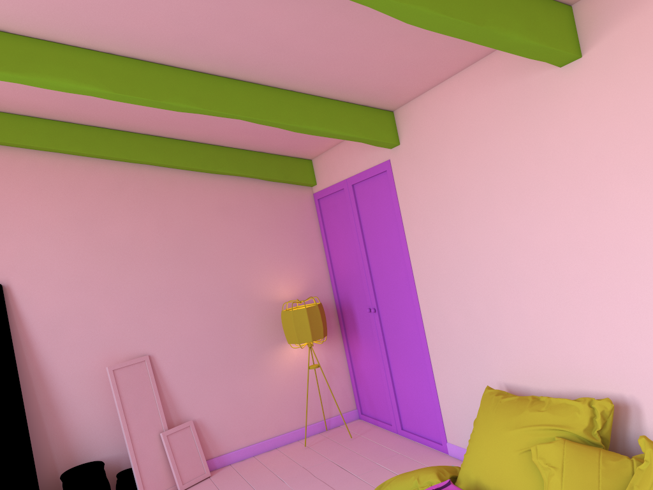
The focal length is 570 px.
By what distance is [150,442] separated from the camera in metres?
5.25

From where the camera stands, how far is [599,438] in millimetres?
3058

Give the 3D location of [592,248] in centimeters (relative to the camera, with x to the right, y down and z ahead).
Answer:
(148, -2, 316)

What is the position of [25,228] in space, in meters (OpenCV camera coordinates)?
(-2.74, -0.21, 5.14)

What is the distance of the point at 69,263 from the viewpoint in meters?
5.26

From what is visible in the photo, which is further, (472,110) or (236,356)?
(236,356)

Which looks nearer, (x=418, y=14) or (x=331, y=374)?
(x=418, y=14)

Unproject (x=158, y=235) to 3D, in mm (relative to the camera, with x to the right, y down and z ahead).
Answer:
(-1669, -157, 5618)

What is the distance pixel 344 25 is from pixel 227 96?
1.15 m

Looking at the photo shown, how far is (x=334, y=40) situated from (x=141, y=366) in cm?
356

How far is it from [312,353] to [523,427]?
2.91 m

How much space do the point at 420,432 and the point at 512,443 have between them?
2054 millimetres

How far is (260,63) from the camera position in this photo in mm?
3839

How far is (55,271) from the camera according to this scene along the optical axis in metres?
5.21

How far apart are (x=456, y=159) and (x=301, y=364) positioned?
3.05 m

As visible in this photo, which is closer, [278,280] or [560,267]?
[560,267]

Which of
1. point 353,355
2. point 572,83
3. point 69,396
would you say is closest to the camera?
point 572,83

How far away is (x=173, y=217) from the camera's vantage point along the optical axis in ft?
18.7

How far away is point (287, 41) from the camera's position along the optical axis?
351 cm

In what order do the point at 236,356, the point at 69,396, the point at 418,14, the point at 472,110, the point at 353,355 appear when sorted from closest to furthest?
the point at 418,14, the point at 472,110, the point at 69,396, the point at 236,356, the point at 353,355

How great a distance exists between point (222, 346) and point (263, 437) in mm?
1051

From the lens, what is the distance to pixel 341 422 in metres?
6.23

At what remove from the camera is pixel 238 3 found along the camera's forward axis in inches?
122
